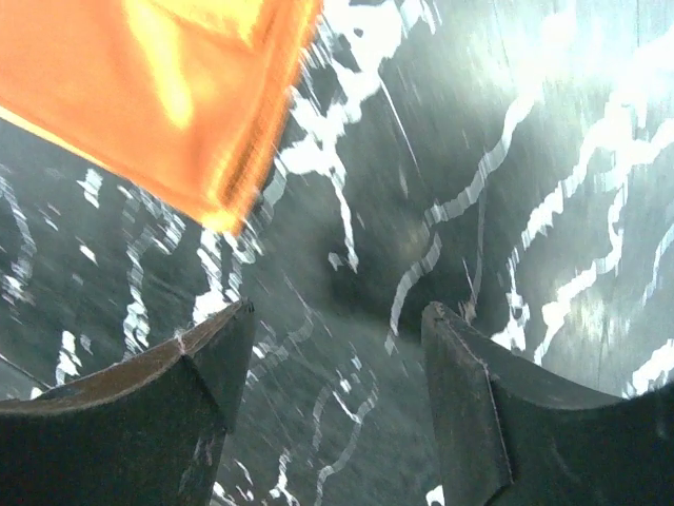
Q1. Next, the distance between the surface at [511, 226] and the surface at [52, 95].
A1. About 8.4 inches.

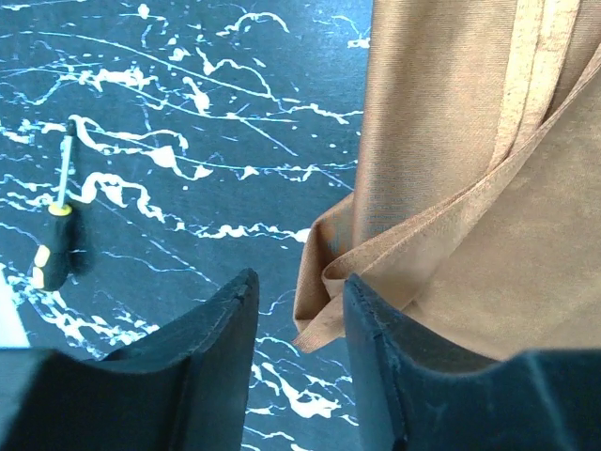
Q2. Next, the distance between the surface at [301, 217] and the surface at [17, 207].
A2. About 10.9 inches.

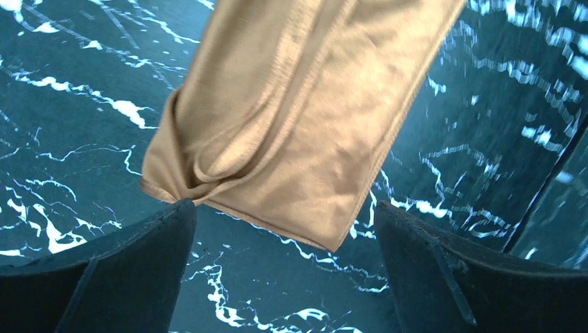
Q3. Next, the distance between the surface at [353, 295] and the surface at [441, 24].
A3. About 9.5 inches.

